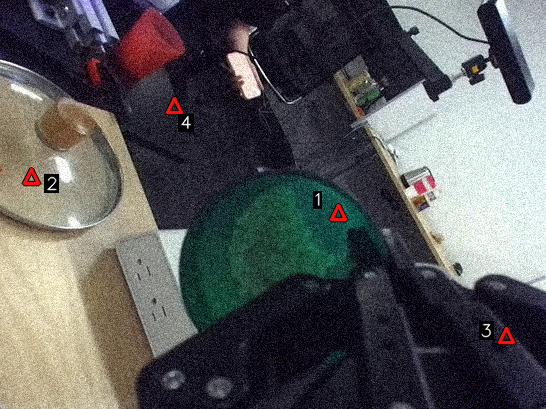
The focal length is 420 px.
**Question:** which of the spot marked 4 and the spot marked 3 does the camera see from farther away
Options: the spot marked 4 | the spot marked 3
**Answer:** the spot marked 4

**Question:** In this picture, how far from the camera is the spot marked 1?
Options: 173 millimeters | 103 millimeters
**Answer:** 173 millimeters

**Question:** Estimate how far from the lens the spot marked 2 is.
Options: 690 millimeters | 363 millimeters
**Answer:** 363 millimeters

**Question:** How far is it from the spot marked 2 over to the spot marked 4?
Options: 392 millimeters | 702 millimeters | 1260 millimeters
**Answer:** 392 millimeters

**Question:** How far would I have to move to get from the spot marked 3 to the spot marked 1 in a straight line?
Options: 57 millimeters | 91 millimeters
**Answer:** 91 millimeters

